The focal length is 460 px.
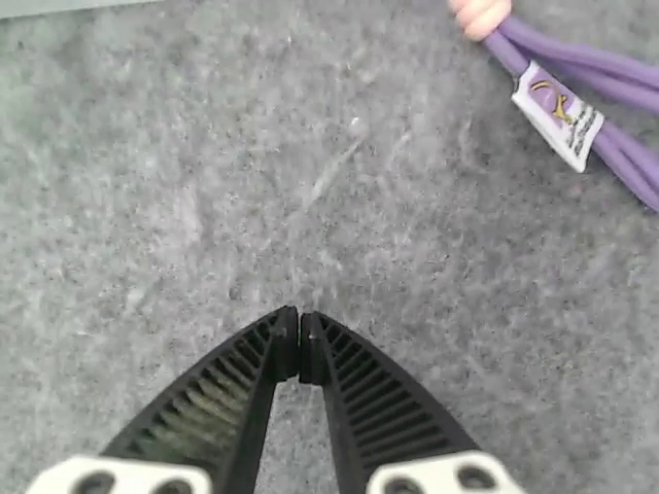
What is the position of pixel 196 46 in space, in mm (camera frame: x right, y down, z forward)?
(-43, -60, 139)

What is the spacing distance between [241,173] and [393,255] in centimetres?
5.1

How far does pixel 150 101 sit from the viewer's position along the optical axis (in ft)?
0.45

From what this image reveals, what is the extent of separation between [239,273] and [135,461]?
0.06m

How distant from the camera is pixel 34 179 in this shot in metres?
0.13

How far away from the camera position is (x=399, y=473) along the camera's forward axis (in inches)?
2.98

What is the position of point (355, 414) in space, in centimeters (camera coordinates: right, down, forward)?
(0.3, 3.4, 9.4)

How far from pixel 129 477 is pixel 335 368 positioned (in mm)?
50

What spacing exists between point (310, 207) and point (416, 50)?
5.8 cm

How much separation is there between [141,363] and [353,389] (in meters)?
0.07

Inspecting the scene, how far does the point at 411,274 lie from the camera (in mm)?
137

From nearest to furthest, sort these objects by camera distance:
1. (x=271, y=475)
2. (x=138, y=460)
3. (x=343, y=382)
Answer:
(x=138, y=460)
(x=343, y=382)
(x=271, y=475)

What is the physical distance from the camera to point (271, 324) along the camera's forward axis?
123 mm

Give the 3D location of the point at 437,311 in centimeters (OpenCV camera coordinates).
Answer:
(2.8, 1.9, 13.6)

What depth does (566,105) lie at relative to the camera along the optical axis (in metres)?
0.14

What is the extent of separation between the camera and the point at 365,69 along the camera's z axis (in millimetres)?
141

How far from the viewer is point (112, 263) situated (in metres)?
0.13

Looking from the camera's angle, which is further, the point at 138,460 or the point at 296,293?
the point at 296,293

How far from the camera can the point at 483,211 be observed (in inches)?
5.49

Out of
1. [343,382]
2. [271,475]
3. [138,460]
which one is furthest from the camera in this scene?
[271,475]

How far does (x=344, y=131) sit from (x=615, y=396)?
11.2 centimetres

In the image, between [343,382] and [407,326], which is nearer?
[343,382]

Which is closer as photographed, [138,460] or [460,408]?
[138,460]
